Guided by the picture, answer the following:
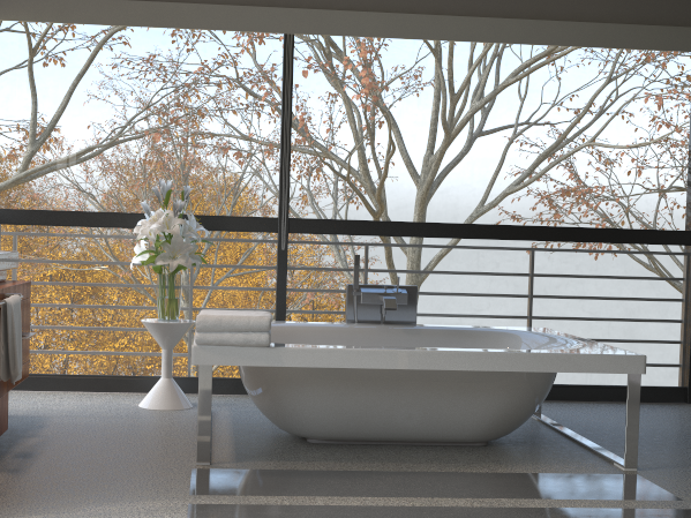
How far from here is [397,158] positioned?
7.95 meters

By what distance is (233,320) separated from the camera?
4.24 meters

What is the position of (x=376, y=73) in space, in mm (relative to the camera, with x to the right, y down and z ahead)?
(242, -1460, 8093)

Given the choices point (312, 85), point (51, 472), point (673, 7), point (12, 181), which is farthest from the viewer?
point (12, 181)

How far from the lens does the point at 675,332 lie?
844cm

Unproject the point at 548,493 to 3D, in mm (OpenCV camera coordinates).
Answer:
(790, 914, 4022)

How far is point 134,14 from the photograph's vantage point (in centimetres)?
600

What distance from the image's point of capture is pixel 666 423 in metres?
5.73

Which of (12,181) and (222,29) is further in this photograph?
(12,181)

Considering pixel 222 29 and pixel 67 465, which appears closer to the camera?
pixel 67 465

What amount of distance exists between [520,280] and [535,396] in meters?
3.38

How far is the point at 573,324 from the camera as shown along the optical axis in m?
8.15

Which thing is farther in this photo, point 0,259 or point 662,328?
point 662,328

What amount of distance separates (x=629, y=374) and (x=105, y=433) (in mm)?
2424

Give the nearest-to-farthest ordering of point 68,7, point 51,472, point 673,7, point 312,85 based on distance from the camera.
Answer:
point 51,472, point 68,7, point 673,7, point 312,85

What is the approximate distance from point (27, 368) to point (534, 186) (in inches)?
179

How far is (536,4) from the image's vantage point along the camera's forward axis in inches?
249

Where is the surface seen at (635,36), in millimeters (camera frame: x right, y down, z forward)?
(1769, -1363, 6387)

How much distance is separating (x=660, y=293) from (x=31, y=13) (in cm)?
531

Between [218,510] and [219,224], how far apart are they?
281cm

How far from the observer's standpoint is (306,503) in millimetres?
3706

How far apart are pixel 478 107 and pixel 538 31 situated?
13.0 m

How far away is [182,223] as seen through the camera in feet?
18.0
